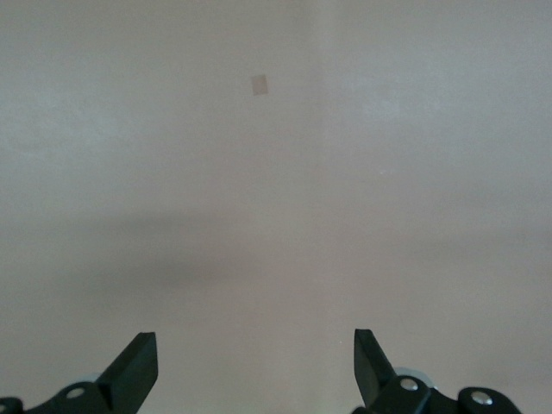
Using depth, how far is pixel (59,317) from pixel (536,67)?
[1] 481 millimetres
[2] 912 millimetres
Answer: 2
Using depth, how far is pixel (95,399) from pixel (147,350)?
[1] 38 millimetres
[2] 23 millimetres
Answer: 1
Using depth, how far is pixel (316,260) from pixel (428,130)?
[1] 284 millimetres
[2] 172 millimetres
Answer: 1
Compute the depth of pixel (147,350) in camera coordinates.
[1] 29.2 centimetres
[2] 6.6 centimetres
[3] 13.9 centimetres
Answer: 3
